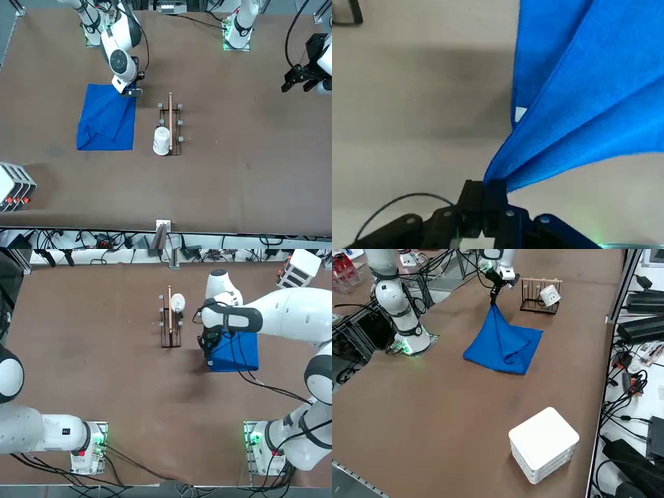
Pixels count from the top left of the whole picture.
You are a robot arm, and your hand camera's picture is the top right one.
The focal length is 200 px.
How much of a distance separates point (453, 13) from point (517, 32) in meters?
0.07

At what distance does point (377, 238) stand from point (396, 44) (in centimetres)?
21.3

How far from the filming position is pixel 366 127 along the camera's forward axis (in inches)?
11.18

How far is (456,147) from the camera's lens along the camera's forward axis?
29.9 centimetres

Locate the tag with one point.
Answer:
(521, 113)

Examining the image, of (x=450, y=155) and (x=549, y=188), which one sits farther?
(x=549, y=188)

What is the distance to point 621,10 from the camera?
21.3 centimetres

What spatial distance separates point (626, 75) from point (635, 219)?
30.1 cm

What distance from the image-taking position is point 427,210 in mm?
366

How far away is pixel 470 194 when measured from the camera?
0.404 ft

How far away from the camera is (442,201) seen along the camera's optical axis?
35.4 centimetres

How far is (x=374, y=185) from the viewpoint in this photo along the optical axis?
338 mm

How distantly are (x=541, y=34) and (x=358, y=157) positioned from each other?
1.022ft

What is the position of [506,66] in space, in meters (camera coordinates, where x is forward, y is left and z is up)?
(0.243, -0.010, 0.069)

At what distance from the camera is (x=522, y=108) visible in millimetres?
262

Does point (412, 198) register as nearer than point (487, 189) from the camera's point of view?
No

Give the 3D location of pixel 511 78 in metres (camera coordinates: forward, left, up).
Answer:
(0.250, -0.016, 0.056)

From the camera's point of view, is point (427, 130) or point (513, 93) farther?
point (427, 130)
